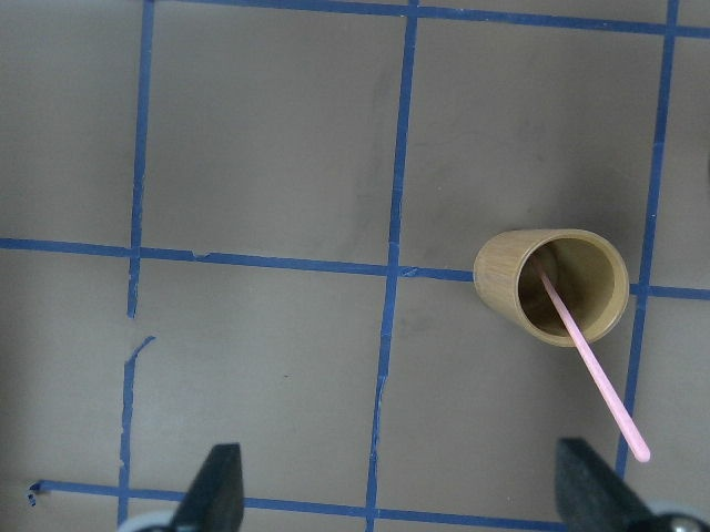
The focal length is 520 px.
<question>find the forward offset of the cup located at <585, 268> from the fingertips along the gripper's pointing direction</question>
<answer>25.8 cm ahead.</answer>
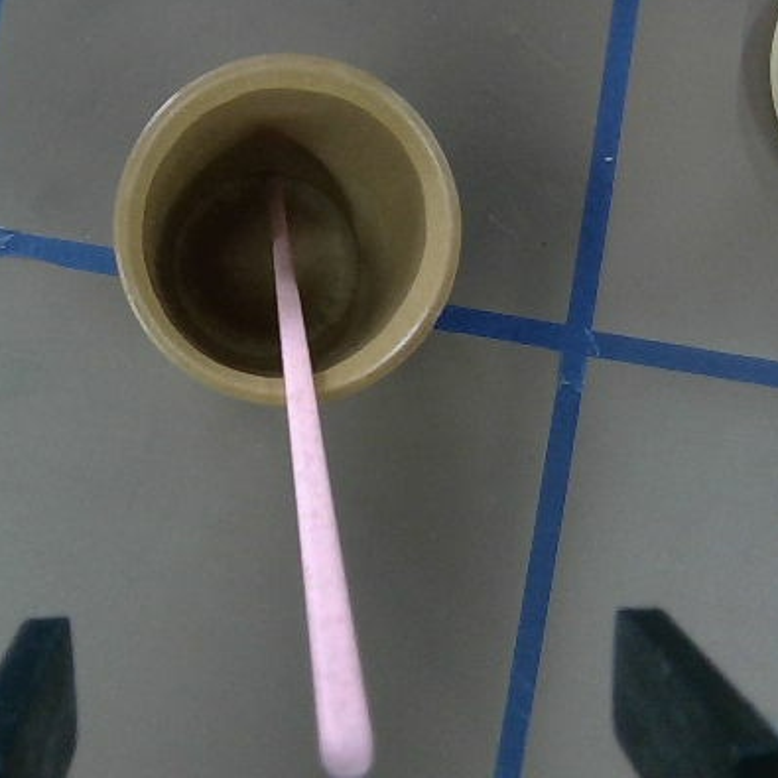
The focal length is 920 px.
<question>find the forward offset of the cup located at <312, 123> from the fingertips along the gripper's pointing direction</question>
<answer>10.0 cm ahead.</answer>
